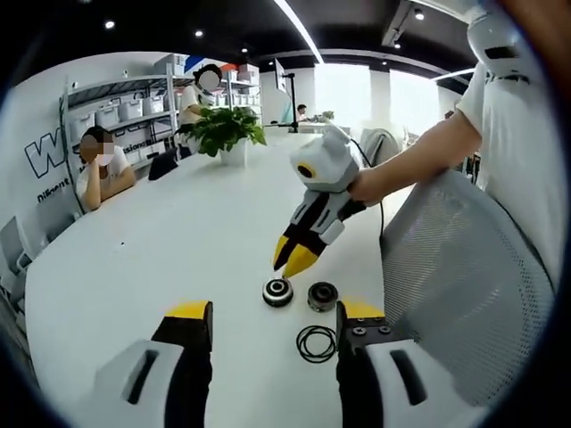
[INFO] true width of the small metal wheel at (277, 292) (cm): 4.2
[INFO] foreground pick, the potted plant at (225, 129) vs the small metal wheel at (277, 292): small metal wheel
